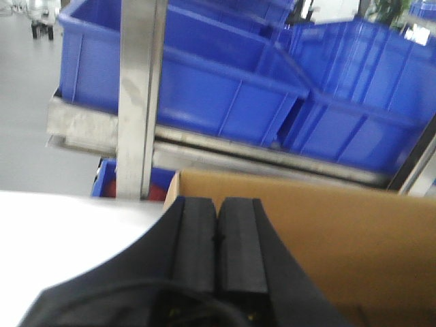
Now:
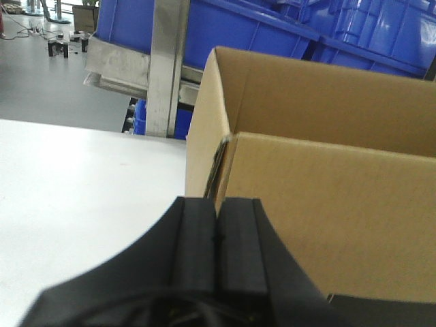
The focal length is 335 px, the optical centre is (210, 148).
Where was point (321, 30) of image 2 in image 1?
[313, 74]
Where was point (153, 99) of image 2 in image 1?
[123, 166]
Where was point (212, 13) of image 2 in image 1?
[190, 72]
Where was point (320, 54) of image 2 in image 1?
[308, 109]
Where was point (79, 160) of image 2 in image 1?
[36, 246]
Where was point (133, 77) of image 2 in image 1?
[102, 138]
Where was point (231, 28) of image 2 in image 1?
[211, 86]
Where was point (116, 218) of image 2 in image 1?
out of view
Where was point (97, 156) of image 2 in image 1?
[57, 238]
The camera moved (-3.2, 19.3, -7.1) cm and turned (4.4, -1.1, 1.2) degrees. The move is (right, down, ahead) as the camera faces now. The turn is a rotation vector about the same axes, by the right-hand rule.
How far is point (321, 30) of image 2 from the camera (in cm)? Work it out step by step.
Match in image 1: (313, 74)
Lens distortion: small
With the camera's turn undone = (313, 74) rotated by (-4.4, 1.1, -1.2) degrees = (317, 98)
Disparity in y = 98 - 30 = 68 px
Pixels from centre = 98 - 148 = -50 px
Depth = (focal length · move down - pixels from centre · move ahead) / disparity = (335 · 19.3 - (-50) · (-7.1)) / 68 = (6465.5 - 355) / 68 = 6110.5 / 68 = 89.9 cm
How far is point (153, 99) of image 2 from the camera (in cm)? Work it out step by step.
Match in image 1: (123, 166)
Lens distortion: small
With the camera's turn undone = (123, 166) rotated by (-4.4, 1.1, -1.2) degrees = (130, 194)
Disparity in y = 194 - 99 = 95 px
Pixels from centre = 194 - 148 = 46 px
Depth = (focal length · move down - pixels from centre · move ahead) / disparity = (335 · 19.3 - 46 · (-7.1)) / 95 = (6465.5 - (-326.6)) / 95 = 6792.1 / 95 = 71.5 cm
